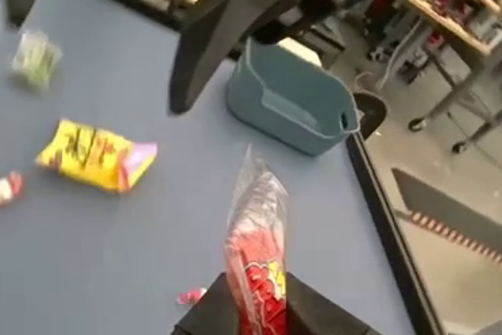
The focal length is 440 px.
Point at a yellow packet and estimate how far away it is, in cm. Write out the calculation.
Position in the image: (89, 153)
Endpoints: (48, 143), (144, 170)
Apparent size = √((144 − 48)² + (170 − 143)²) = 100 px
Physical size ≈ 7.1 cm
Depth = focal length × physical size ÷ apparent size = 440 × 7.1 ÷ 100 = 31.2 cm
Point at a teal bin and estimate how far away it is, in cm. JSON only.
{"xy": [289, 99], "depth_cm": 55.9}
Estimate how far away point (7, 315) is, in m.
0.236
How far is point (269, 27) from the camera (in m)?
0.233
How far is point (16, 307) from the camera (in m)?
0.241
